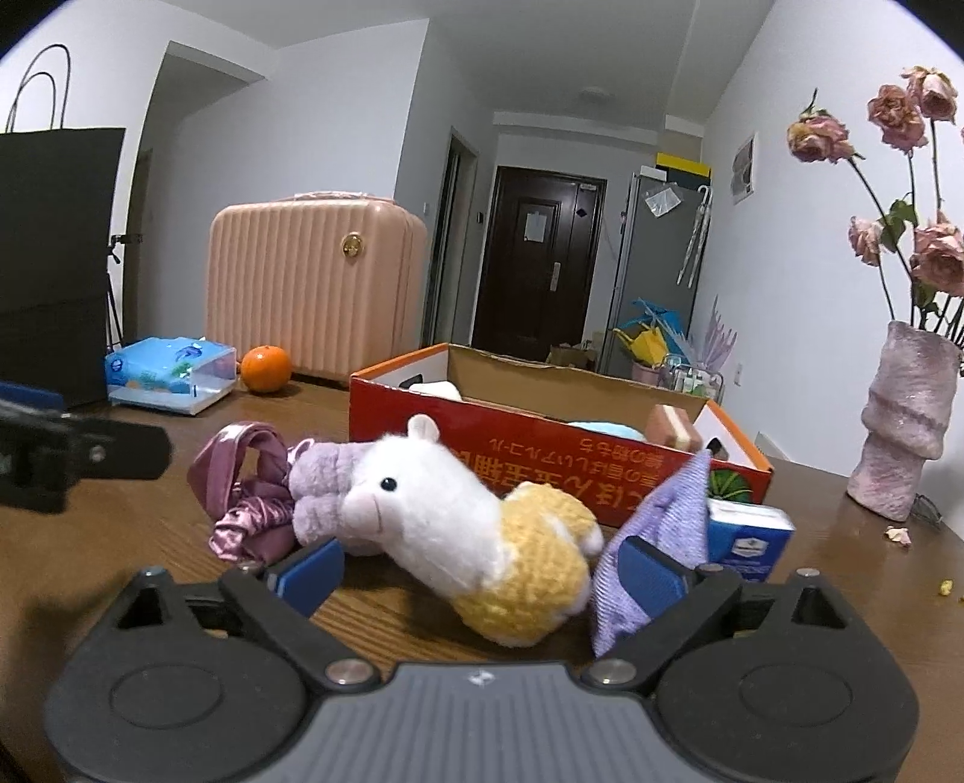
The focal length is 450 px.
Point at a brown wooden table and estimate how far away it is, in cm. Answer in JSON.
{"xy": [813, 542], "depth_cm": 32.6}
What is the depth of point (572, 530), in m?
0.210
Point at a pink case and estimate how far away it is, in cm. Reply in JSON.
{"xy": [313, 288], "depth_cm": 50.5}
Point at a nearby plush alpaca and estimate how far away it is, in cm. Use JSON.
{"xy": [457, 530], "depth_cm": 18.1}
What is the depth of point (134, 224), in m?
2.954
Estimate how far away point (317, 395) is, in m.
0.509
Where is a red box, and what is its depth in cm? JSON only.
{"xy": [541, 457], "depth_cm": 31.4}
